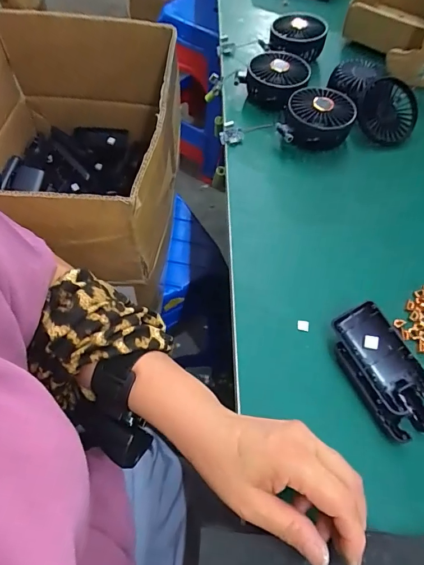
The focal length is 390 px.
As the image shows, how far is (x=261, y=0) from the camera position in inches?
30.95

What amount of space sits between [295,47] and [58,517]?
63.8 cm

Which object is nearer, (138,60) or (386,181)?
(386,181)

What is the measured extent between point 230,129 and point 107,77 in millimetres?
254

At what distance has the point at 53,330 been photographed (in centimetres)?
30.4

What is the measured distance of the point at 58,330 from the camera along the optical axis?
0.303 m

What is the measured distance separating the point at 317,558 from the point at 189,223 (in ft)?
1.902

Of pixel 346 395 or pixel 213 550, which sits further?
pixel 346 395

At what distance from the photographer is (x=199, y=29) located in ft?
3.710

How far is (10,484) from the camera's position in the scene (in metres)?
0.188

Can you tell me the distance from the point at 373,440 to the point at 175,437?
0.569 feet

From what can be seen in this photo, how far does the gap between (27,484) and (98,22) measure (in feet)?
1.949

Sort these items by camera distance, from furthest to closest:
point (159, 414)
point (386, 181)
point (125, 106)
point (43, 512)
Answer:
1. point (125, 106)
2. point (386, 181)
3. point (159, 414)
4. point (43, 512)

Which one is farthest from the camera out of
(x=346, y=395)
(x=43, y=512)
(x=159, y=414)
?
(x=346, y=395)

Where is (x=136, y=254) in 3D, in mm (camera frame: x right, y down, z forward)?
(-84, -31, 427)

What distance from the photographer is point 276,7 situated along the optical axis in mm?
736

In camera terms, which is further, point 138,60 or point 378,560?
point 138,60

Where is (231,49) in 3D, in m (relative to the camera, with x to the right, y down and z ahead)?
(0.033, -0.384, 0.634)

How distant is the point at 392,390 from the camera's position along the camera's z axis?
0.337 metres

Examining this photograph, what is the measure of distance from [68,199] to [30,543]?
27.5 centimetres

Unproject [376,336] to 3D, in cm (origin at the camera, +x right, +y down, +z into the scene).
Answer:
(14.7, 4.8, 34.4)

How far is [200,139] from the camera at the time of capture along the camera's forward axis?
4.453ft

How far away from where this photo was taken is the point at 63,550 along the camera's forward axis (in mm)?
210
